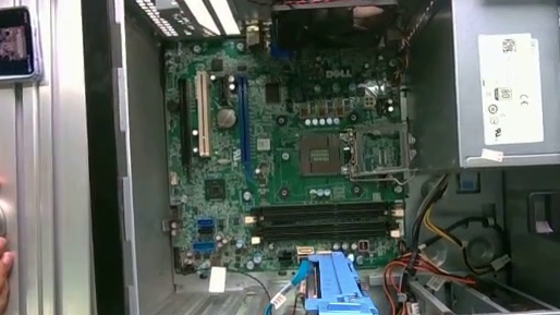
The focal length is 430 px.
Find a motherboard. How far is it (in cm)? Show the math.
Position in the image: (289, 144)
Edge pixels: (167, 158), (409, 150)
Size in the image = √((409 − 167)² + (158 − 150)²) = 242 px
True size ≈ 24.4 cm
Distance = focal length × true size / size in the image = 430 × 24.4 / 242 = 43.4 cm
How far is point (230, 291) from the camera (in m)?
0.434
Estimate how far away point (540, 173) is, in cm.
35.7
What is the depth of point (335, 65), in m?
0.443
